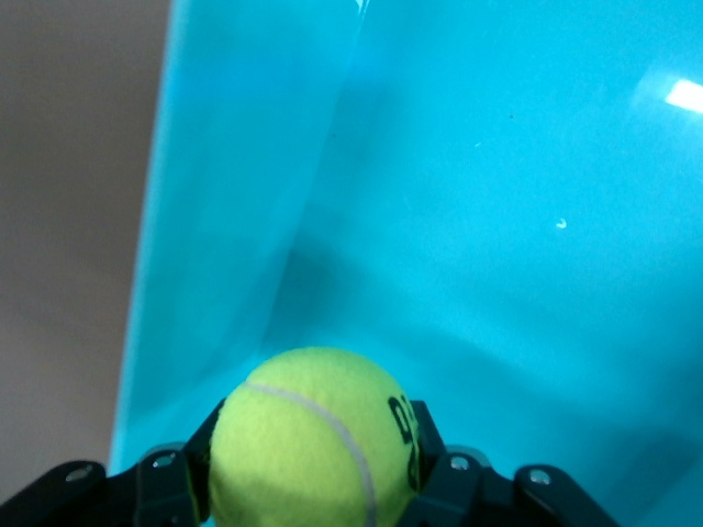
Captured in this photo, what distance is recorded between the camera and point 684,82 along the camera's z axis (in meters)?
0.155

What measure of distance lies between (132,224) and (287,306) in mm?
107

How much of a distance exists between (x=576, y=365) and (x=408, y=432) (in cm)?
11.3

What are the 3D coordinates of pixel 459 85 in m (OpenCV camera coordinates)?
(0.044, -0.075, 0.176)

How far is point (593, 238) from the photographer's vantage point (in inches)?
7.05

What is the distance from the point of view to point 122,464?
6.33 inches

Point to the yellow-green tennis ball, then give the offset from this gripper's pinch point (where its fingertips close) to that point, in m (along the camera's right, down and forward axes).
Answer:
(313, 440), offset (0.000, -0.013, -0.051)

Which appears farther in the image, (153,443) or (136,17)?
(136,17)

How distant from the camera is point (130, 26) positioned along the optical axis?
0.697 ft

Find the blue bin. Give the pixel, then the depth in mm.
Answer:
[494,198], 185 mm

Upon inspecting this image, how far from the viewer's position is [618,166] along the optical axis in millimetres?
169

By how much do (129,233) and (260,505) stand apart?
199mm

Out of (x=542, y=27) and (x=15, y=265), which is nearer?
(x=542, y=27)

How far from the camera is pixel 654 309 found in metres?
0.180

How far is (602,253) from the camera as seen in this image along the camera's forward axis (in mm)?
180

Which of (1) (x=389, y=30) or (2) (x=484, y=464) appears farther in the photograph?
(1) (x=389, y=30)

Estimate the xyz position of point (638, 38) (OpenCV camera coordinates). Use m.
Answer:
(0.105, -0.083, 0.155)

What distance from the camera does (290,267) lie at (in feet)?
0.735

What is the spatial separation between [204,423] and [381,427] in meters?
0.058
